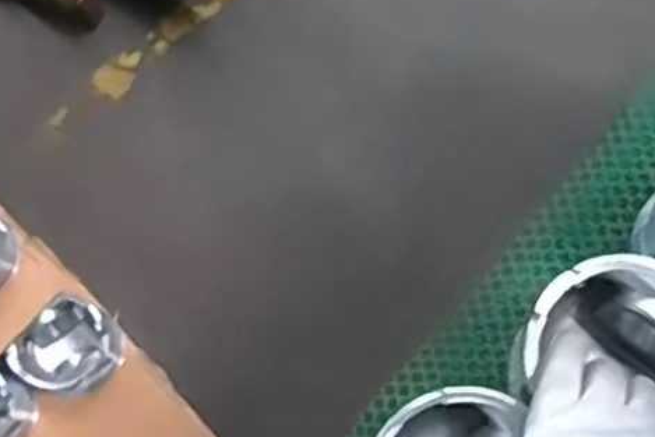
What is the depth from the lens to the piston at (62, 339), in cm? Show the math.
Edges: (103, 308), (32, 390)
Physical size across the line of sight ≈ 12.9 cm
Size in pixels = √((103 - 32)² + (390 - 308)²) = 108 px
Focal length ≈ 900 px
Distance = focal length × physical size / size in pixels = 900 × 12.9 / 108 = 107.5 cm
